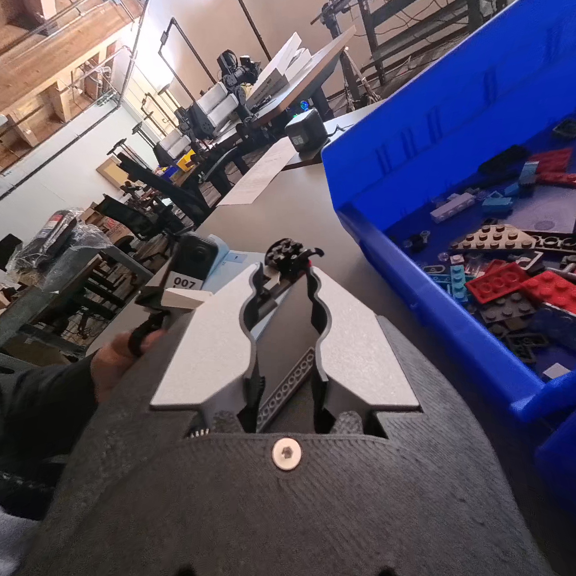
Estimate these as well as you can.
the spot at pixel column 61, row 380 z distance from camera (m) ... 0.28
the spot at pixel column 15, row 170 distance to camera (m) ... 4.66
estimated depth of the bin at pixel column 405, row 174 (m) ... 0.22
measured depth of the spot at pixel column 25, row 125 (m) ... 4.87
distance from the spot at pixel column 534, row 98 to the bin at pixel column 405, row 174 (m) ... 0.11
